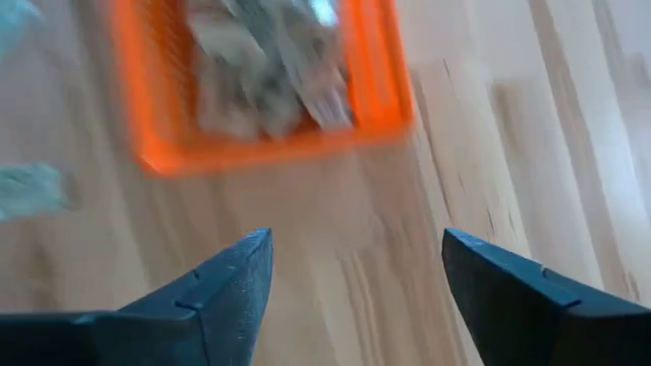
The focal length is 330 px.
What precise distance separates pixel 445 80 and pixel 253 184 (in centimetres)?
13.2

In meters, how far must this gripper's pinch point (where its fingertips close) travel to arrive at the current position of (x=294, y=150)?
0.05

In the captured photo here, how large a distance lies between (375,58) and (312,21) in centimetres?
4.6

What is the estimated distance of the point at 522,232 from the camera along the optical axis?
20.7cm

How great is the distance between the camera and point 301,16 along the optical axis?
17.2 cm

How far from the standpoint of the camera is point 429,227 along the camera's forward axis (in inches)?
7.87

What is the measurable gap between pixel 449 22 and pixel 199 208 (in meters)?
0.19

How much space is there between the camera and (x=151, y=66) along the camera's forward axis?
145 mm

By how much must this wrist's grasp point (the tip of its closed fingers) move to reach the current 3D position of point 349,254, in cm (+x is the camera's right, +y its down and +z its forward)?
(0.1, 2.2, 8.4)

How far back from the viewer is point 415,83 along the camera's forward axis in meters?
0.20

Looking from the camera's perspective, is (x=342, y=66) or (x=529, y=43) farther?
(x=529, y=43)

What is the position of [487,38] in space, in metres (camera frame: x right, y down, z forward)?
(0.100, -0.093, 0.208)

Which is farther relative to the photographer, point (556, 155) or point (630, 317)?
point (556, 155)

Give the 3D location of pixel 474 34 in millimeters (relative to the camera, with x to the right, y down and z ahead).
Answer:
(91, -95, 207)

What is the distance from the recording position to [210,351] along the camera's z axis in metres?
0.06

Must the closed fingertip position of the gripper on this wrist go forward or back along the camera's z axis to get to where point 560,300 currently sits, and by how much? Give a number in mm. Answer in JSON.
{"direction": "back", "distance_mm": 48}

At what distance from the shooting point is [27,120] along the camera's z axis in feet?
0.57

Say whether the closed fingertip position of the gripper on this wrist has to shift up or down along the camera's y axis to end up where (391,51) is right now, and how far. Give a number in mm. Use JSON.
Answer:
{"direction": "up", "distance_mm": 76}

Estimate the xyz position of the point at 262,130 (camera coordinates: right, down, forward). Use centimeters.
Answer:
(-3.7, -3.0, 18.5)

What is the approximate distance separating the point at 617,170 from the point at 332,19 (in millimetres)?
208

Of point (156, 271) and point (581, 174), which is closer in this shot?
point (156, 271)

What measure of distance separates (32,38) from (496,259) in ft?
0.79

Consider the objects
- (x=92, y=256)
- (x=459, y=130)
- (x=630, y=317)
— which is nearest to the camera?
(x=630, y=317)

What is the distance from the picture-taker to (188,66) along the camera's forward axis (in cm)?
18.3

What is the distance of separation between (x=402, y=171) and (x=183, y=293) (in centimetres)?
15.5

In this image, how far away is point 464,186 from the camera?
203 mm

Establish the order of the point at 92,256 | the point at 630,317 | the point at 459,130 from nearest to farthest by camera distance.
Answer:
1. the point at 630,317
2. the point at 92,256
3. the point at 459,130
